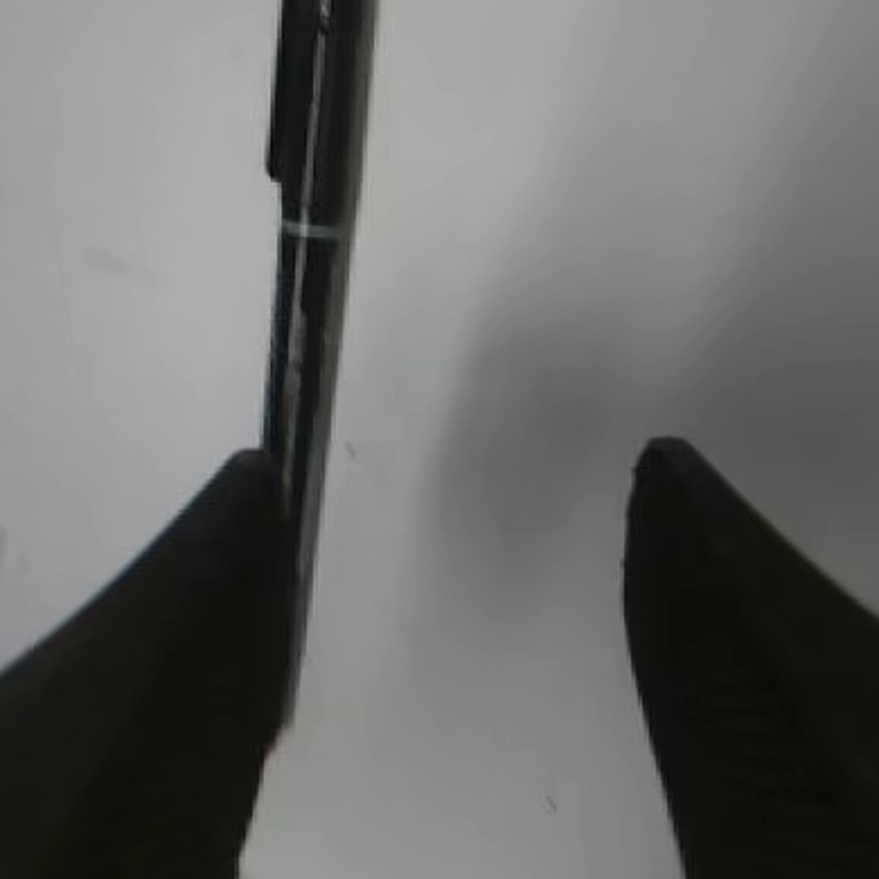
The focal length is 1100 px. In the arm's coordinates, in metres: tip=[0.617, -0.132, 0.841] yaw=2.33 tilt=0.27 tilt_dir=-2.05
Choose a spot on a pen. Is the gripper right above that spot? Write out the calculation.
Pen: at (318, 98)
Spot straight below the gripper: (483, 414)
Gap right in the image ~ -0.024 m
Gap up in the image ~ 0.047 m
Image right, in the arm's axes = (cos(yaw), sin(yaw)) = (cos(2.33), sin(2.33)) = (-0.688, 0.725)
Image up, in the arm's axes = (-sin(yaw), cos(yaw)) = (-0.725, -0.688)
Move = gap right * image right + gap up * image up = -0.024 * (-0.688, 0.725) + 0.047 * (-0.725, -0.688) = (-0.018, -0.050) m
Goal = tip + move = (0.617, -0.132) + (-0.018, -0.050) = (0.599, -0.182) m
Distance to move = sqrt((-0.018)**2 + (-0.050)**2) = 0.053 m
Lined up (within 0.02 m)? 0.053 >= 0.02, so no
